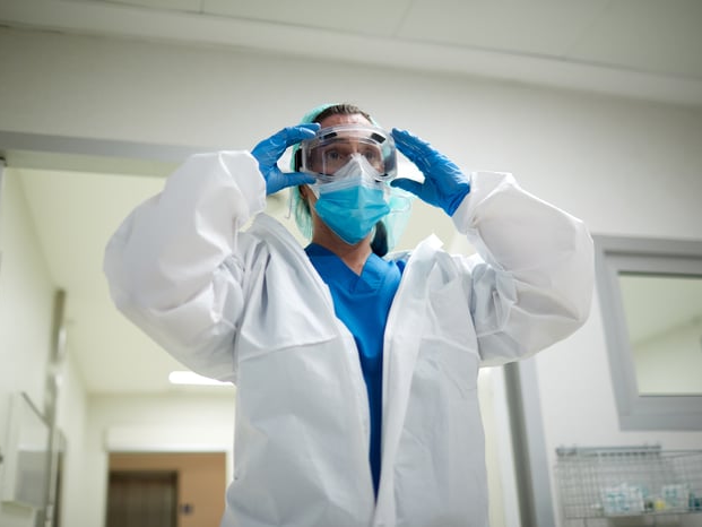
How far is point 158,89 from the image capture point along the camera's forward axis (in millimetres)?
2346

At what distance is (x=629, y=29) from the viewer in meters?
2.52

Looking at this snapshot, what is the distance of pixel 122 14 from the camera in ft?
7.53

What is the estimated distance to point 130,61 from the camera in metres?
2.35

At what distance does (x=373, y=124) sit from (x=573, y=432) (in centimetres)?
129

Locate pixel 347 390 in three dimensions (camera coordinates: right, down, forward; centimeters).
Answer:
(-1, 22, 121)

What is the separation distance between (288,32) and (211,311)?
1.47 meters

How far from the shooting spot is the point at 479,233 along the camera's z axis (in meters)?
1.42

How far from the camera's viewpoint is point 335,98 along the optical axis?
251 cm

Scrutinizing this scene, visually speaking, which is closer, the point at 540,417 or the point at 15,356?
the point at 540,417

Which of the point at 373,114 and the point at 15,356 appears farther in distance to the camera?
the point at 15,356

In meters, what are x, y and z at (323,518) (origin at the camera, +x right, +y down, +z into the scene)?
(-0.04, 0.40, 1.13)

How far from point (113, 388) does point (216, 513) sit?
5.89ft

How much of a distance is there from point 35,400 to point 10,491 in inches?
33.5

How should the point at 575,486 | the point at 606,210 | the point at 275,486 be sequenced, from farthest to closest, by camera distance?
the point at 606,210 → the point at 575,486 → the point at 275,486

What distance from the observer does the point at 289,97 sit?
2.46 m

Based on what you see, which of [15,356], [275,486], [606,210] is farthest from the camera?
[15,356]

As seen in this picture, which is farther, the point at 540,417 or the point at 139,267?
the point at 540,417

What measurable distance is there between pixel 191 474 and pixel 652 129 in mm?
6234

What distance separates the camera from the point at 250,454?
120cm

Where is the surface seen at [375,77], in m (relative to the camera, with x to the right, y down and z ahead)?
(0.09, -0.68, 2.60)

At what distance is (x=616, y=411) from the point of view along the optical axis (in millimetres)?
2339

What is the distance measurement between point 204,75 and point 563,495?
1.79m
